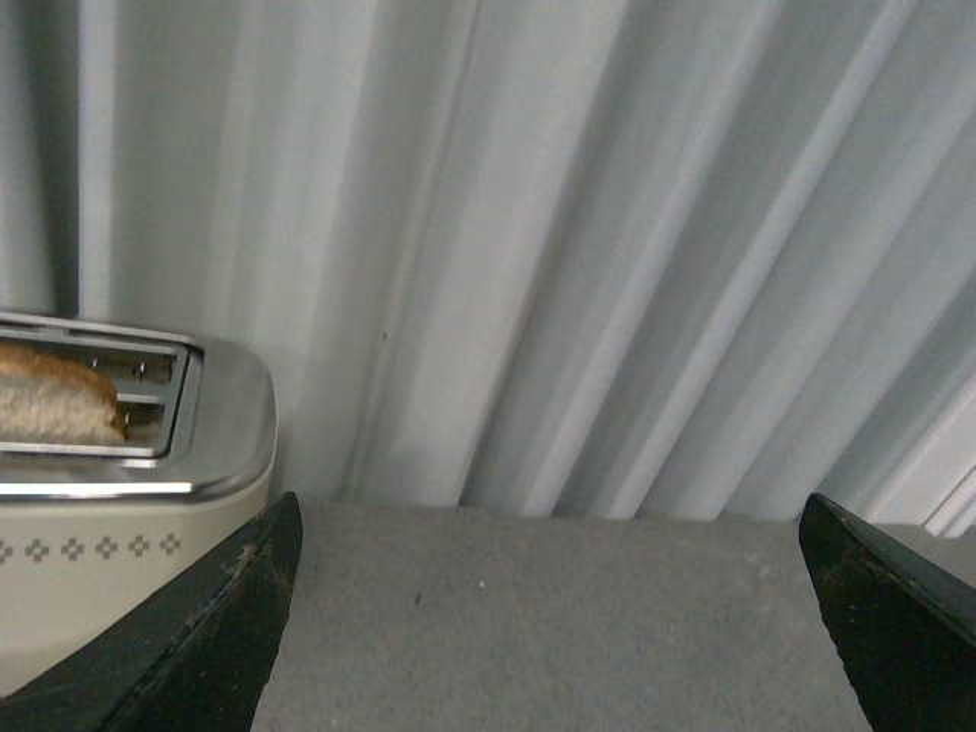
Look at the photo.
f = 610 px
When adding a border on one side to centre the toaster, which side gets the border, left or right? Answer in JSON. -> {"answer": "left"}
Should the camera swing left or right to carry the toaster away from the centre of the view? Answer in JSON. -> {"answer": "right"}
